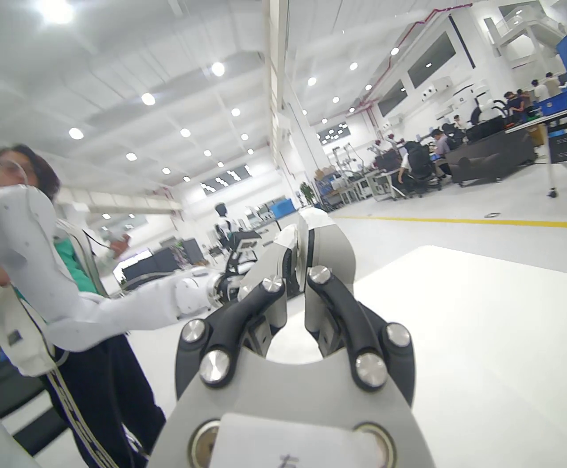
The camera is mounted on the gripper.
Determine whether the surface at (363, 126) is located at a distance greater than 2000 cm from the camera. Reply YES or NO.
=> NO.
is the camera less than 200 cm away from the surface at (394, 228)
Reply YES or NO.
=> NO.
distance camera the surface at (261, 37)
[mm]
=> Approximately 3212 mm.
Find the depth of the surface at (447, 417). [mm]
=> Approximately 215 mm.
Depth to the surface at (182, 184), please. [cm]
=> Approximately 614 cm.
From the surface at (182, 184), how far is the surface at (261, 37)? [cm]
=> Approximately 431 cm.
